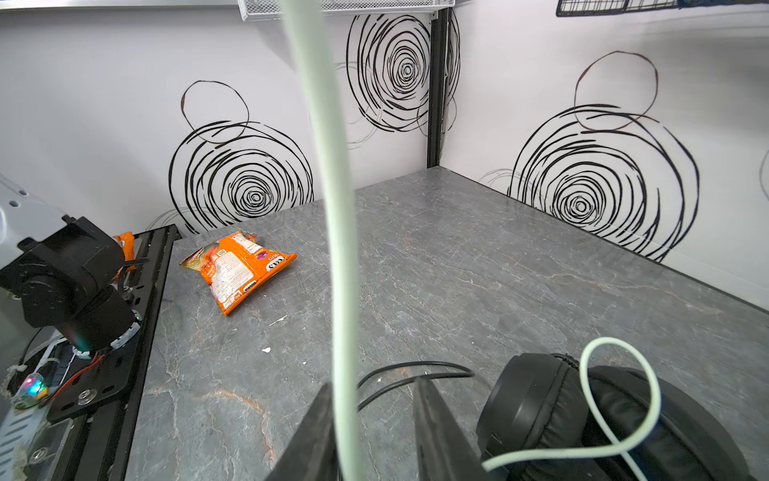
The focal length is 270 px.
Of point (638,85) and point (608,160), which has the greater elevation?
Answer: point (638,85)
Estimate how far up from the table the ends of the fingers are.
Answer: approximately 0.194 m
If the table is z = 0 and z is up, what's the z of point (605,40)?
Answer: approximately 0.276 m
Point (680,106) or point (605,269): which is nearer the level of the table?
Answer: point (605,269)
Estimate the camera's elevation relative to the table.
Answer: approximately 0.288 m
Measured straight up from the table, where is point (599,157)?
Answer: approximately 0.106 m
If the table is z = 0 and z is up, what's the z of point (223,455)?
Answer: approximately 0.000 m
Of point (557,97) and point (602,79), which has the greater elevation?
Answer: point (602,79)
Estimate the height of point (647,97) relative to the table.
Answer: approximately 0.203 m
